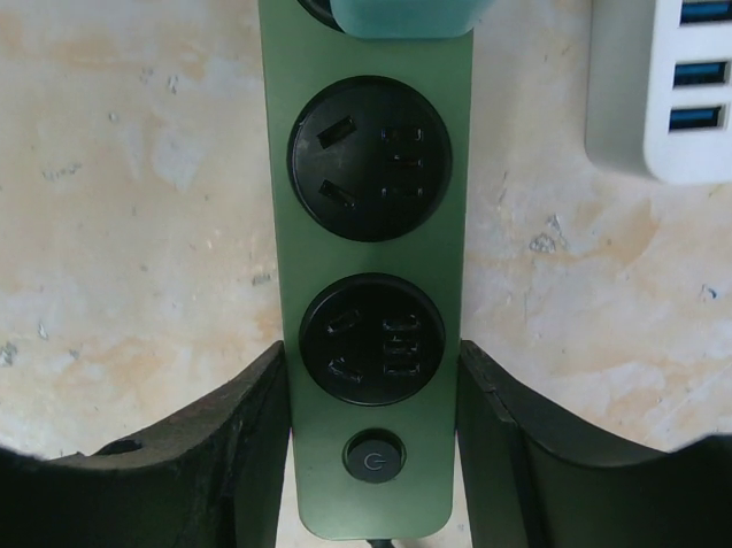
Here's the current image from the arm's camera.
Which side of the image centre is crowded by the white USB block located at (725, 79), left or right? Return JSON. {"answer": "right"}
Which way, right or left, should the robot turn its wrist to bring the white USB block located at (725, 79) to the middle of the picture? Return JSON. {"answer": "right"}
